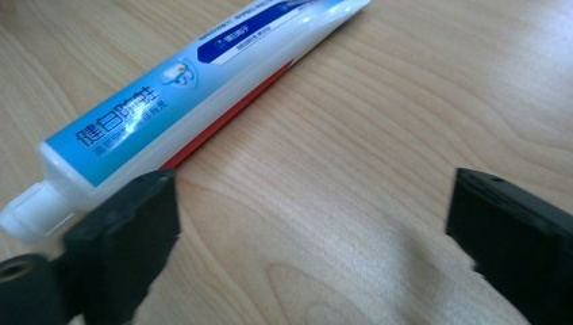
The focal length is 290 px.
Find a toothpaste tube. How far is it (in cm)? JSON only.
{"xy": [134, 137], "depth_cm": 10.9}
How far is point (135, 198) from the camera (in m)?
0.070
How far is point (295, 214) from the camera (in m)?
0.123
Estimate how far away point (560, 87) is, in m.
0.150
